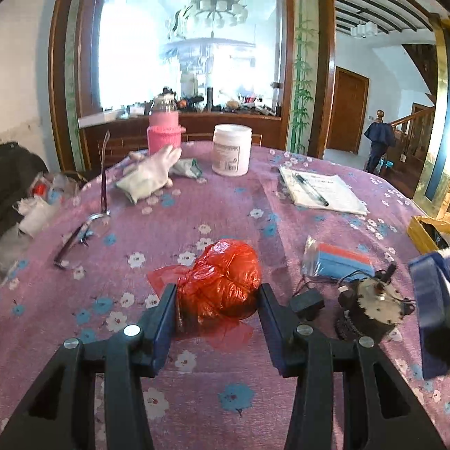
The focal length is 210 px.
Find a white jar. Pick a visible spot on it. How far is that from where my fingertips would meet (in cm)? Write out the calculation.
Where the fingertips would meet: at (218, 288), depth ≈ 13.1 cm
White jar: at (232, 154), depth ≈ 43.1 cm
Ahead = object depth - fingertip depth = 43.1 - 13.1 = 30.0 cm
Right of the fingertips ≈ 2.8 cm
Down from the fingertips ≈ -20.3 cm
Straight-line distance = √(ahead² + right² + down²) = √(30.0² + 2.8² + (-20.3)²) = 36.3 cm
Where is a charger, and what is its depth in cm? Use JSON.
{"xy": [306, 305], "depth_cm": 18.1}
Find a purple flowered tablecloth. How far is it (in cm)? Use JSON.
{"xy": [206, 194], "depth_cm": 38.8}
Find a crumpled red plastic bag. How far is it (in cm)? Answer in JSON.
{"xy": [223, 277], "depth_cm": 10.6}
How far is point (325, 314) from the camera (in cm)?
18.9
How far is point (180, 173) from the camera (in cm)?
43.1
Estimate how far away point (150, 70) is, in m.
1.006
